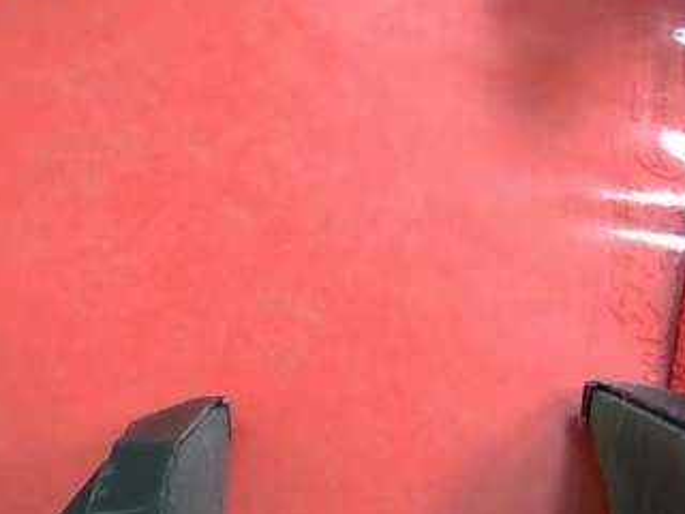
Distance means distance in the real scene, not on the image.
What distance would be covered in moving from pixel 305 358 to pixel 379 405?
12 millimetres

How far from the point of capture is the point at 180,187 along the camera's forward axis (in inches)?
5.17

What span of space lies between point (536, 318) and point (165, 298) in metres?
0.05

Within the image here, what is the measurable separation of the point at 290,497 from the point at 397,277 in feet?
0.12

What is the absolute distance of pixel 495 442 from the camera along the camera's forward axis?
0.360ft

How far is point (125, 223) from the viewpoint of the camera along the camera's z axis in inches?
4.99

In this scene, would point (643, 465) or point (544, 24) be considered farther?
point (544, 24)

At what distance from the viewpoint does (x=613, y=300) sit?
0.12 meters

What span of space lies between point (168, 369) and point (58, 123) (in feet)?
0.16

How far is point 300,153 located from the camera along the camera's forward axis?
0.449 ft

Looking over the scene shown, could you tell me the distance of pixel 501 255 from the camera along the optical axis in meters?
0.12

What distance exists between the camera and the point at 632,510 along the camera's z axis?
9.2cm

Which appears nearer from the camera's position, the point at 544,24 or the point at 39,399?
the point at 39,399

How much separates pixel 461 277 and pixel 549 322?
1.4 centimetres

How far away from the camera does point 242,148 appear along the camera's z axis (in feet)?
0.45

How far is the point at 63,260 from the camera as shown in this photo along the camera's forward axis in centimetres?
12.3

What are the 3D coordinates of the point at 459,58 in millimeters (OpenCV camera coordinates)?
(20, -34, 150)

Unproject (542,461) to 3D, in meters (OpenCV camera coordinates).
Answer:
(0.026, 0.027, 0.108)

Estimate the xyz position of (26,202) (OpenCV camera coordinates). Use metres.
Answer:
(-0.048, -0.008, 0.128)

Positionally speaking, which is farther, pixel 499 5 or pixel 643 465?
pixel 499 5

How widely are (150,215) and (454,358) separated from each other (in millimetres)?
50
